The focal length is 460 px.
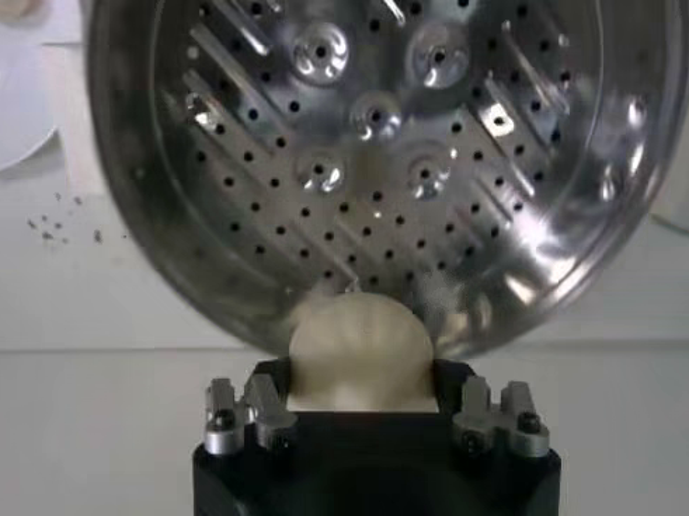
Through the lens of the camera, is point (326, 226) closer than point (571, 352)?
Yes

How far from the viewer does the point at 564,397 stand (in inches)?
19.64

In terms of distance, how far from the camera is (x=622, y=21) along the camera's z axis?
0.797 ft

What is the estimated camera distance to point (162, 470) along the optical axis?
0.408 meters

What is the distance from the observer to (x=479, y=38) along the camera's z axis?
27.6 cm

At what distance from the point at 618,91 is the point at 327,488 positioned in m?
0.262

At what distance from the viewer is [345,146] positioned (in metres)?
0.304

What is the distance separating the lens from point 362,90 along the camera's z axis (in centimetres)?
28.9

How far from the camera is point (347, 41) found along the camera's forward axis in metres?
0.277

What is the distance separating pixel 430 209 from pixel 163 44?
0.198 meters

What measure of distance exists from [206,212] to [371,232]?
0.378ft

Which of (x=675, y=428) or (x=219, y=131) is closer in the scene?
(x=219, y=131)

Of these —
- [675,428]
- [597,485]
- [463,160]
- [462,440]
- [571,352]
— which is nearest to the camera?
[462,440]

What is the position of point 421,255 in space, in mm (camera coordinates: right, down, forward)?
(56, -2, 338)

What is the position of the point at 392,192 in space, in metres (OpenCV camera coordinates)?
(0.033, -0.045, 0.318)

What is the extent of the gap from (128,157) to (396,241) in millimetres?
182

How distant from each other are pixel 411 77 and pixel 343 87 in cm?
4.3

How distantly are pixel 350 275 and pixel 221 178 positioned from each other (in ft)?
0.378

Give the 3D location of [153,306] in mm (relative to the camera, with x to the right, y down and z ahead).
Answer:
(-224, 57, 534)

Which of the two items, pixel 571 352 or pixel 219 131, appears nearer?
pixel 219 131

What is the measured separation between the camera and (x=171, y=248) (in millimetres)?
272

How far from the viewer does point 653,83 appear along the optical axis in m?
0.235

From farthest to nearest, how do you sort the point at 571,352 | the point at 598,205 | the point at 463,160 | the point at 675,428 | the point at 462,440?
the point at 571,352 > the point at 675,428 > the point at 463,160 > the point at 598,205 > the point at 462,440
